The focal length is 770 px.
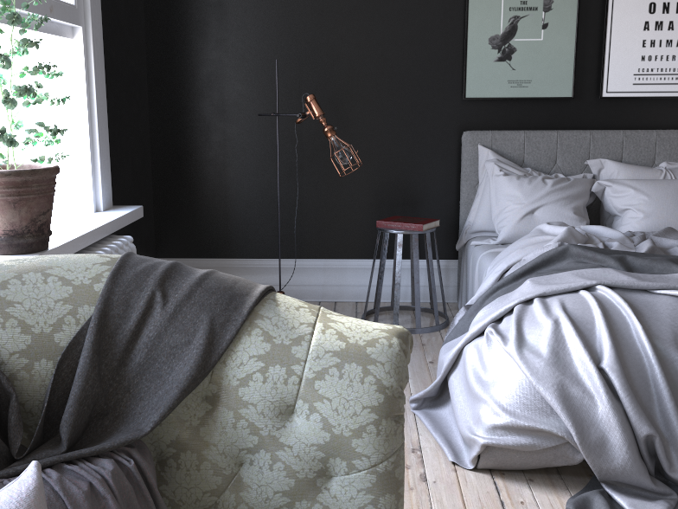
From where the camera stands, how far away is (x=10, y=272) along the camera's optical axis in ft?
5.65

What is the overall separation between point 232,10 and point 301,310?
4149mm

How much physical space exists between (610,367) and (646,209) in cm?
229

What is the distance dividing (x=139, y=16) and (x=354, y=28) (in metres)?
1.54

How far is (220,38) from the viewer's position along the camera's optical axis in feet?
18.3

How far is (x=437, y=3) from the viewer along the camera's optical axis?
5509 millimetres

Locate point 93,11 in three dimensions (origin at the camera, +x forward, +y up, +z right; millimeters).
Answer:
(4102, 1307, -1322)

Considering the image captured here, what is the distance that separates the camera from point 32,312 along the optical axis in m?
1.65

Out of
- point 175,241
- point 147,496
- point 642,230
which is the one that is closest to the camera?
point 147,496

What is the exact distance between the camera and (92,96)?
4.14m

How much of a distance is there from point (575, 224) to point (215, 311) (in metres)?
3.66

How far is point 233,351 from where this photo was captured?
1798 mm

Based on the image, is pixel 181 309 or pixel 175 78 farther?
pixel 175 78

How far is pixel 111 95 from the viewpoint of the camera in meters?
4.84

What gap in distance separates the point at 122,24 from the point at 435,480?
3616 millimetres

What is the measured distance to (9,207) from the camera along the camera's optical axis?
2948mm

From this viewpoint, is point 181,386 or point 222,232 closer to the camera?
point 181,386

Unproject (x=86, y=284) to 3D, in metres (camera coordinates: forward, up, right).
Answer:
(1.75, -0.07, -0.58)

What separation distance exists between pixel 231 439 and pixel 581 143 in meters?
4.40

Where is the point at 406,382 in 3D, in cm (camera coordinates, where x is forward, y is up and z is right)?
(186, -31, 16)

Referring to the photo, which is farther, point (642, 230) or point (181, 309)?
point (642, 230)

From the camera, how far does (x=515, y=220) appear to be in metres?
5.01

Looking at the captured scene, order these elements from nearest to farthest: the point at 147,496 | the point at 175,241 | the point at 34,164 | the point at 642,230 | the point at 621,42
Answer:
the point at 147,496 < the point at 34,164 < the point at 642,230 < the point at 621,42 < the point at 175,241
